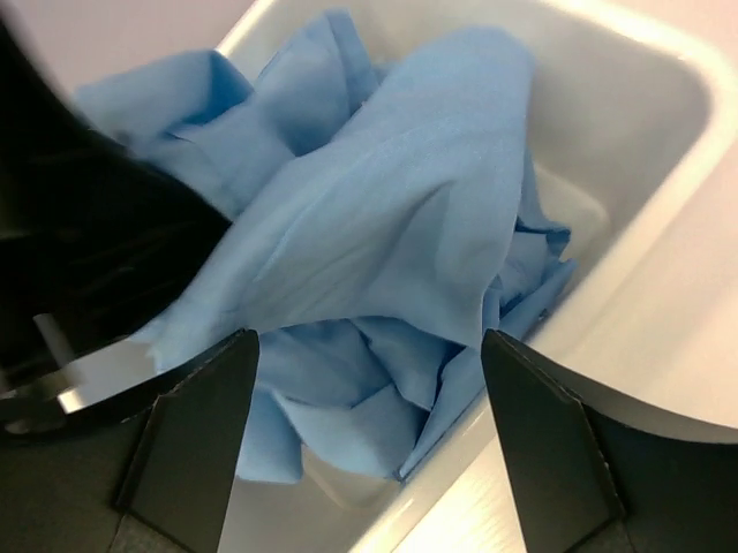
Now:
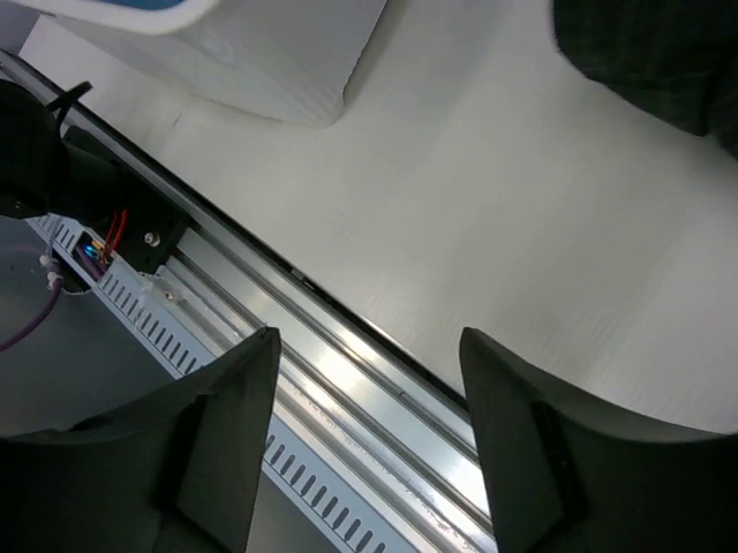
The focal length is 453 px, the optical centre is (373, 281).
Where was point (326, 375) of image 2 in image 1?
out of view
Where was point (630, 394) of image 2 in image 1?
out of view
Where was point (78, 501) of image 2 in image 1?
on the gripper
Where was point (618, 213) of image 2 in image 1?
out of view
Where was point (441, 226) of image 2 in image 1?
out of view
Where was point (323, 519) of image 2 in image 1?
out of view
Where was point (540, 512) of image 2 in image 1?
on the gripper
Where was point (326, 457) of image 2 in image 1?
out of view
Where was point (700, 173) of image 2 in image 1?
out of view
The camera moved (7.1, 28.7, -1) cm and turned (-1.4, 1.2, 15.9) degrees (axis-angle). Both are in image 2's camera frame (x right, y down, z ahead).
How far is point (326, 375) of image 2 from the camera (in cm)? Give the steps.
In image 1: out of view, so can't triangulate
Depth: about 33.3 cm
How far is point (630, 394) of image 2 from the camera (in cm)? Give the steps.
In image 1: out of view, so can't triangulate
Depth: about 26.4 cm
